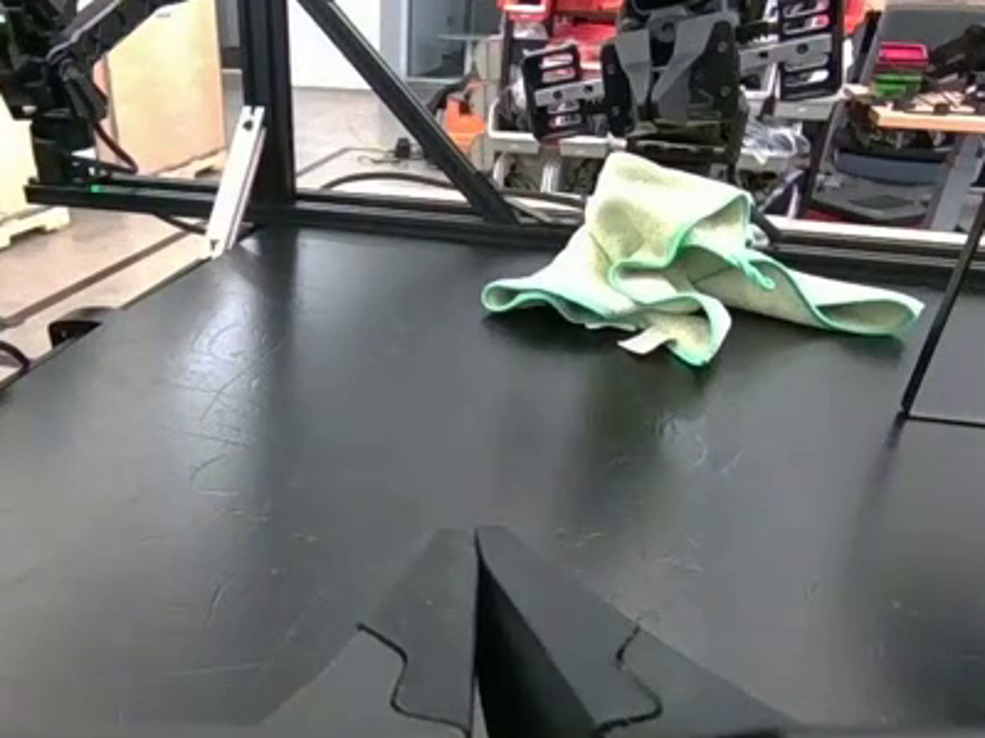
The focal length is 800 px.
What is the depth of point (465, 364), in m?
0.491
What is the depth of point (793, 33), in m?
0.452
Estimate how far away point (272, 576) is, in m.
0.318
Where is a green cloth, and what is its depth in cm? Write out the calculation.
Location: (660, 267)
Opposite edges: (573, 236), (901, 329)
Size in the image = √((901 − 573)² + (329 − 236)²) = 341 px
Physical size ≈ 22.6 cm
Depth = focal length × physical size ÷ size in the image = 800 × 22.6 ÷ 341 = 53.0 cm
